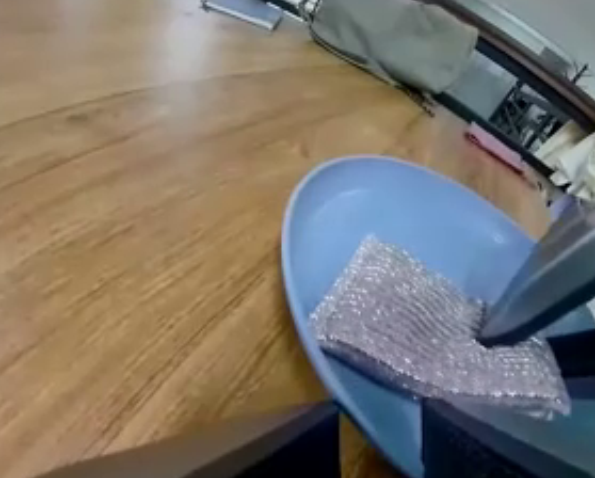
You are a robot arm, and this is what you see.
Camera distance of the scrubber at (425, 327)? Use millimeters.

136 millimeters

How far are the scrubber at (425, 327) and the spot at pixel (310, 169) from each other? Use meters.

0.159 meters

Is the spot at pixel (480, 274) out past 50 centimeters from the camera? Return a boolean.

false

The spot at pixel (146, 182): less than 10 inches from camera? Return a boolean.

true

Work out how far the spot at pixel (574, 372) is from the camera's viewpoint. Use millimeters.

108 millimeters

